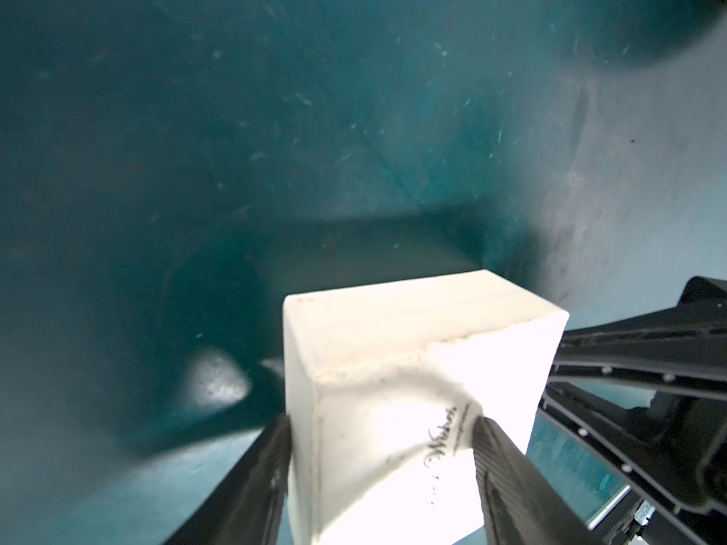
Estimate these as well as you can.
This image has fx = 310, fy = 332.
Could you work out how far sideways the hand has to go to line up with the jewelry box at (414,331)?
My estimate is 8 millimetres to the right.
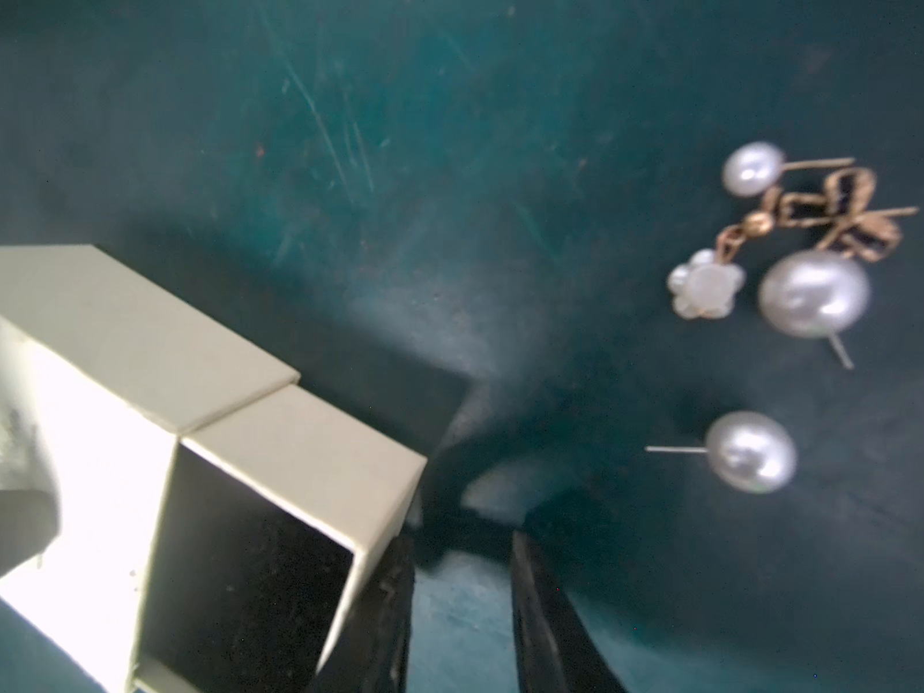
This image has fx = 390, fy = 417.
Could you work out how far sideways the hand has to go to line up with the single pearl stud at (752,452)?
My estimate is 57 millimetres to the right.
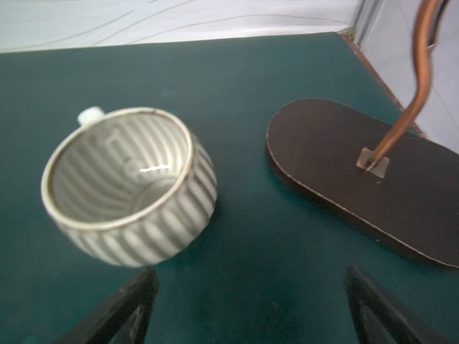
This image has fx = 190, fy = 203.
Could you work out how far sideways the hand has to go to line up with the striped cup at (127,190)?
My estimate is 105 millimetres to the left.
